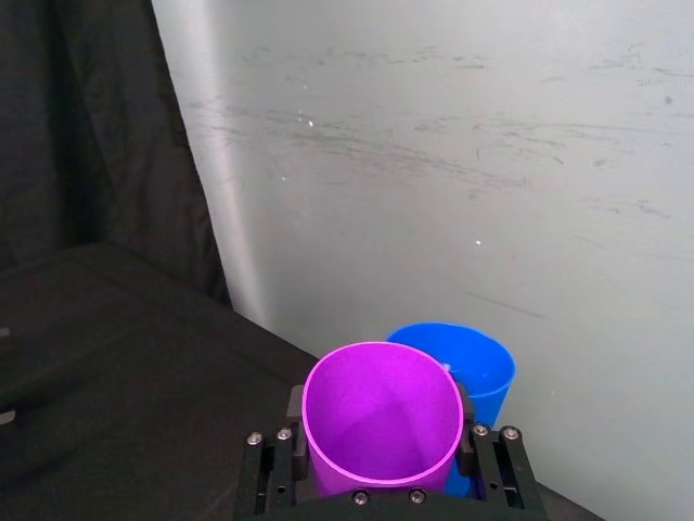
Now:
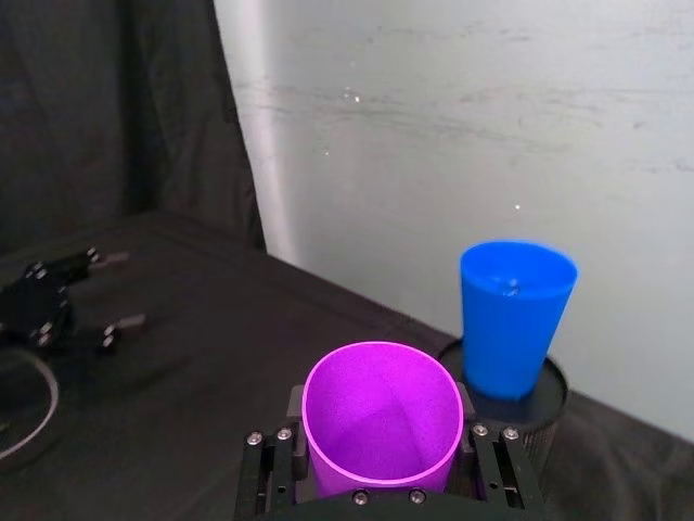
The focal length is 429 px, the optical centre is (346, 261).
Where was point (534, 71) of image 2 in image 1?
[490, 101]
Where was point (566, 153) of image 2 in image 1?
[527, 189]
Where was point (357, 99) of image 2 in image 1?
[311, 123]
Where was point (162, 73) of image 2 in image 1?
[100, 95]
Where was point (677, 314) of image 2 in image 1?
[645, 360]
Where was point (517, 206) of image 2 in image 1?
[478, 242]
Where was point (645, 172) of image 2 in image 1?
[609, 212]
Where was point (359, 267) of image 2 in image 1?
[320, 297]
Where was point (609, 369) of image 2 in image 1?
[577, 413]
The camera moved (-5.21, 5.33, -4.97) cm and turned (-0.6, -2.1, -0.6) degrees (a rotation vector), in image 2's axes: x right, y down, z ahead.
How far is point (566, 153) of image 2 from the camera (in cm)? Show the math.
In image 1: (527, 189)
Lens distortion: small
Without the rotation = (527, 189) rotated by (0.6, 2.1, 0.6) degrees = (547, 185)
Parallax in y = 185 − 153 = 32 px
Pixels from centre = 185 − 261 = -76 px
Depth = (focal length × move down − pixels from centre × move ahead) ÷ parallax = (429 × 5.33 − (-76) × (-4.97)) ÷ 32 = (2286.57 − 377.72) ÷ 32 = 1908.85 ÷ 32 = 59.7 cm
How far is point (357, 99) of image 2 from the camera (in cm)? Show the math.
In image 1: (311, 123)
Lens distortion: small
Without the rotation = (311, 123) rotated by (0.6, 2.1, 0.6) degrees = (328, 118)
Parallax in x = 328 − 357 = -29 px
Pixels from centre = 328 − 346 = -18 px
Depth = (focal length × move right − pixels from centre × move ahead) ÷ parallax = (429 × (-5.21) − (-18) × (-4.97)) ÷ (-29) = (-2235.09 − 89.46) ÷ (-29) = -2324.55 ÷ (-29) = 80.2 cm
